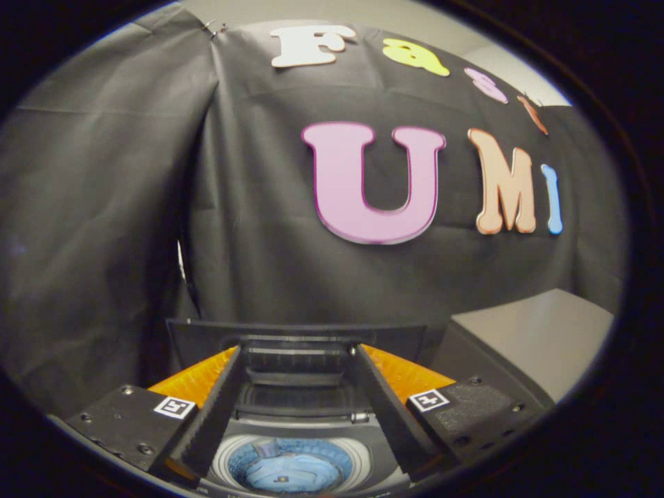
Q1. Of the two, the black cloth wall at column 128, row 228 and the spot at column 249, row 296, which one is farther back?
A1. the spot at column 249, row 296

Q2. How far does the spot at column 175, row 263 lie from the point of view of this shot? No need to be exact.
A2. about 39 centimetres

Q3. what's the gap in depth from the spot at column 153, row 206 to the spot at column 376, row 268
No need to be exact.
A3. about 19 centimetres

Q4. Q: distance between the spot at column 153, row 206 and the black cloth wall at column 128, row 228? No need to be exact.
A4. about 7 centimetres

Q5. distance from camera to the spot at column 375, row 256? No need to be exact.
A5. about 47 centimetres

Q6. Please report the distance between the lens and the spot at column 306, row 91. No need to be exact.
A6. about 39 centimetres

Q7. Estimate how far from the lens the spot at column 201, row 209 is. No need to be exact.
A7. about 40 centimetres

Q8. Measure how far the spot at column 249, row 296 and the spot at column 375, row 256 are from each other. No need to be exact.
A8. about 29 centimetres

